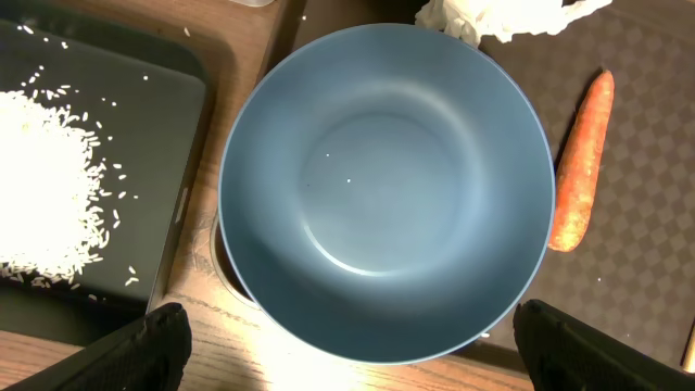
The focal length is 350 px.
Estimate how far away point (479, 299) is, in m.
0.226
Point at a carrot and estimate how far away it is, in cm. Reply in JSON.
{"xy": [578, 173], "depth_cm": 24.4}
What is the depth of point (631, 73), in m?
0.269
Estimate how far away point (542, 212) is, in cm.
21.7
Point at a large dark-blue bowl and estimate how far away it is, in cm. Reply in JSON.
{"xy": [387, 184], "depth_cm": 25.2}
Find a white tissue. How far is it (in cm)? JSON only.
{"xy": [469, 20], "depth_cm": 23.4}
